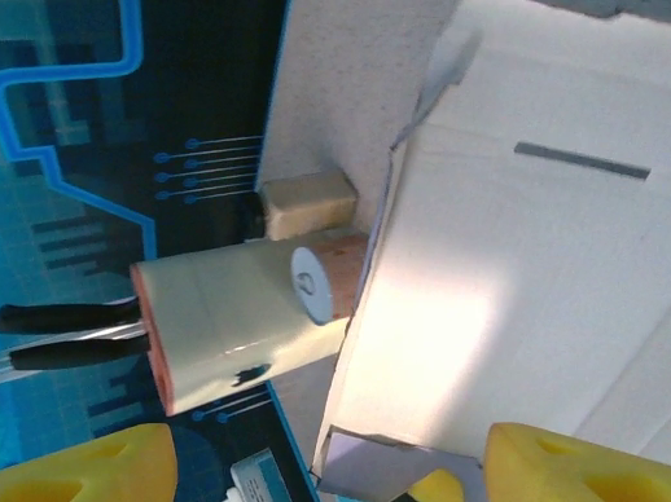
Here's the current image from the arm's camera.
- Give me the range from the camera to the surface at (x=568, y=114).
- 6.8 in
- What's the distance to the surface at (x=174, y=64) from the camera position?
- 21.4 in
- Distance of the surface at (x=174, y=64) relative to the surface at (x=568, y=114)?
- 18.7 in
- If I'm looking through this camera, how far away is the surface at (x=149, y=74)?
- 21.3 in
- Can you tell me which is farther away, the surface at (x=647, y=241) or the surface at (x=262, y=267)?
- the surface at (x=262, y=267)
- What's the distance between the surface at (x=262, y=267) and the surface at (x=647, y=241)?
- 14.3 in
